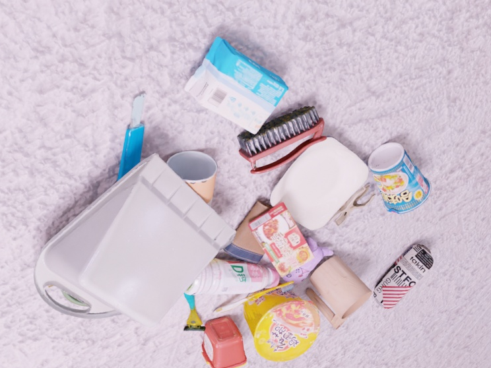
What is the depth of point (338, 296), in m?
1.198
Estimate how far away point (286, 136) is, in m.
0.947
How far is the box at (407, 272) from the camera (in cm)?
136.2
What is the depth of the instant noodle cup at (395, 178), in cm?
113.0
